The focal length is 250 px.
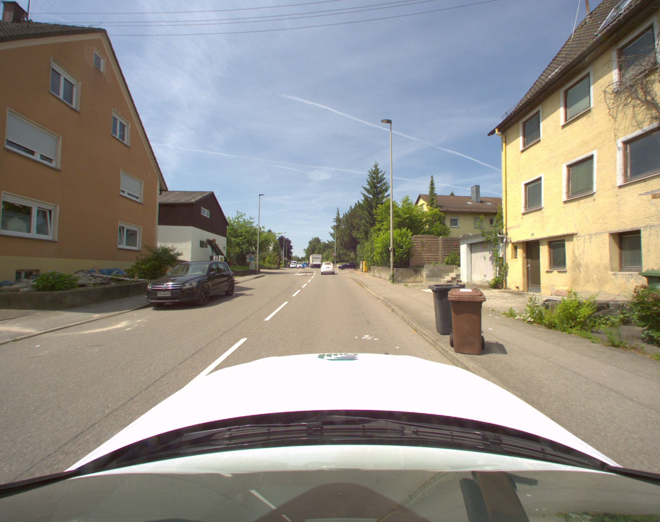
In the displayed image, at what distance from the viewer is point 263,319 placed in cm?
655

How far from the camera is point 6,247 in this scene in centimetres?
820

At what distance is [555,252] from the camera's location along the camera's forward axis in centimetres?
844

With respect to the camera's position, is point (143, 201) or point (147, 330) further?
point (143, 201)

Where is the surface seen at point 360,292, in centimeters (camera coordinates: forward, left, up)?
(1170, -124, -154)

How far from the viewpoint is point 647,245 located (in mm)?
5803

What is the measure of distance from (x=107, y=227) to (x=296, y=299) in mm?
10580

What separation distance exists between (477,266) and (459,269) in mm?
1807

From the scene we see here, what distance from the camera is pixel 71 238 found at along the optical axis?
10487 mm

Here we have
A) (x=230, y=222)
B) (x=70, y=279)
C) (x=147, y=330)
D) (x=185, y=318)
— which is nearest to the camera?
(x=147, y=330)

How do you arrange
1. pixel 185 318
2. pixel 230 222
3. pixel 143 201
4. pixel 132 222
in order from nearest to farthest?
pixel 185 318 → pixel 132 222 → pixel 143 201 → pixel 230 222

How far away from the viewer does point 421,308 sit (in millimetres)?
6835

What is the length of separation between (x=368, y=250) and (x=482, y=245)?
15.5 meters

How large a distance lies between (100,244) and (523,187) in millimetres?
19098

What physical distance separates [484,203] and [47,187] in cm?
3855

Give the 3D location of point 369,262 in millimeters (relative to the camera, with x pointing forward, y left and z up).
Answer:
(27422, -3913, -336)

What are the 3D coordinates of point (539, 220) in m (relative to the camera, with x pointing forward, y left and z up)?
(8.95, -7.44, 1.40)

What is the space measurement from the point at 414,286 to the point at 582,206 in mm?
6831

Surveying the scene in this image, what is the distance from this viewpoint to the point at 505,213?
10.6 metres

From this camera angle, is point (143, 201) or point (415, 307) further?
point (143, 201)

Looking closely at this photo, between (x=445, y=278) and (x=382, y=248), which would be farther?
(x=382, y=248)

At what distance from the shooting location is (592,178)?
23.5 ft

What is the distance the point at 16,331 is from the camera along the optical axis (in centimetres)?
537
